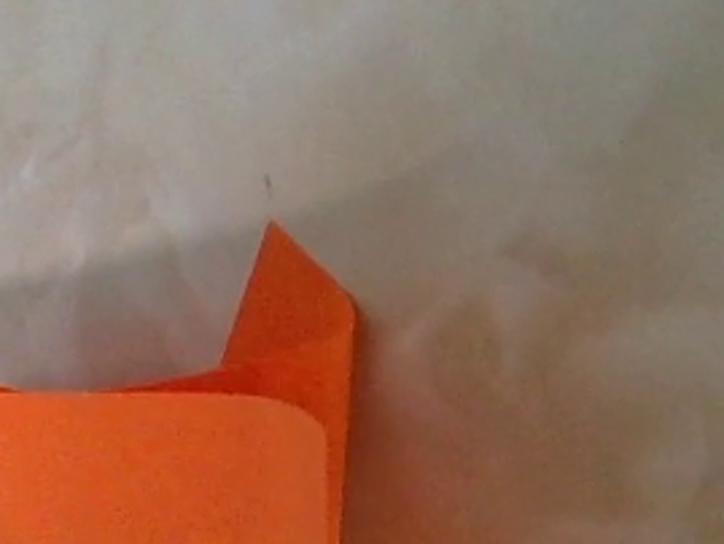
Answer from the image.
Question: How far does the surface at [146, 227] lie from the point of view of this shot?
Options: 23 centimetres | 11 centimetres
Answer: 11 centimetres

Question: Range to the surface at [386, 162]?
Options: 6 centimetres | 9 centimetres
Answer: 9 centimetres

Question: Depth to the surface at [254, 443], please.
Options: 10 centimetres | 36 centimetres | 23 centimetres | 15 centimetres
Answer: 10 centimetres

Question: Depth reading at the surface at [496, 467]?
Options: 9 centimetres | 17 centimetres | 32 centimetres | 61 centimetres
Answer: 9 centimetres

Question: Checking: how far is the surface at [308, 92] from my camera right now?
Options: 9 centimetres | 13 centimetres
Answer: 9 centimetres

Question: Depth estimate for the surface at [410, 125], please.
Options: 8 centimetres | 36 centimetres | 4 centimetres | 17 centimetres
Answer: 8 centimetres

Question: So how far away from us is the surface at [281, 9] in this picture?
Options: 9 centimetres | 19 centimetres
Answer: 9 centimetres

